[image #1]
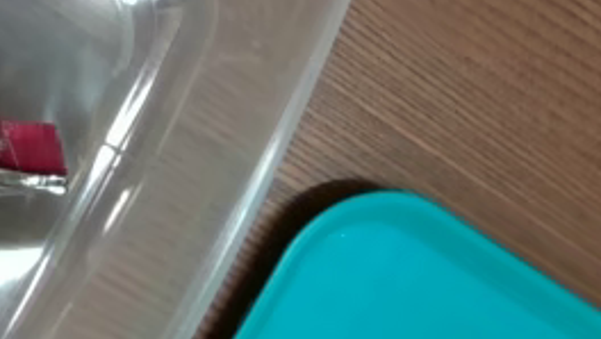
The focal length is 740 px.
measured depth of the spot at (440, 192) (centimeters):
33.0
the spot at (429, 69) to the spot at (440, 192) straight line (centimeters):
5.2
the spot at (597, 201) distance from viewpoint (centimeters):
36.8
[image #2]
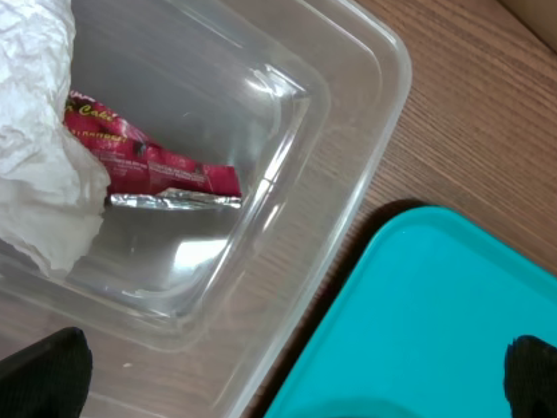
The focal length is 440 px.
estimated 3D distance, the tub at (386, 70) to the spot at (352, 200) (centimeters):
5.3
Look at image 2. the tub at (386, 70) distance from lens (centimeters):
16.9
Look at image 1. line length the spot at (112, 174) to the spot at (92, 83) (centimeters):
3.4
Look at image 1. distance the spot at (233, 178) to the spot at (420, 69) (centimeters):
16.1
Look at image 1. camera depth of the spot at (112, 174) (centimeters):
26.3
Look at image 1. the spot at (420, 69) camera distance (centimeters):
31.8
